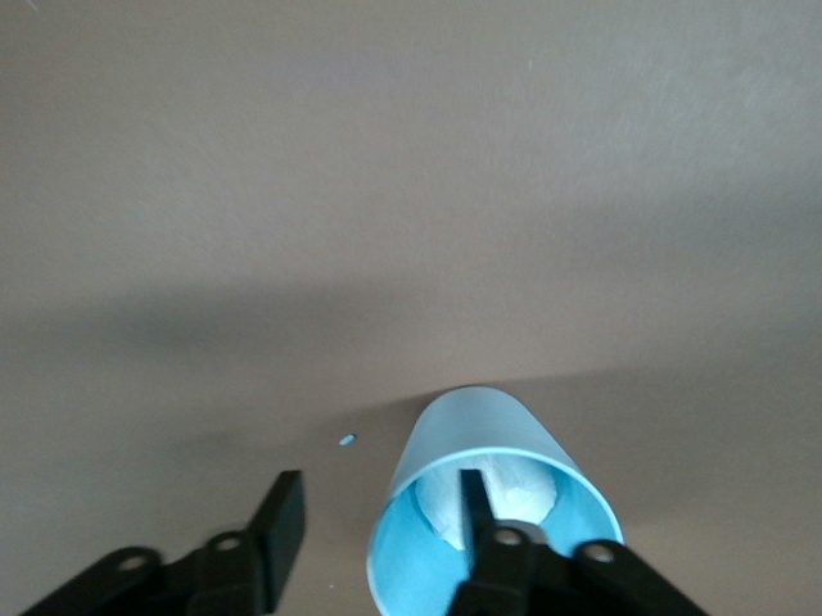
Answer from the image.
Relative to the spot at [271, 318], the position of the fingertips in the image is lower.
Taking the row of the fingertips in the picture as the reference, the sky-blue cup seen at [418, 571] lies below it.
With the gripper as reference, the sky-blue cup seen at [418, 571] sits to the right.
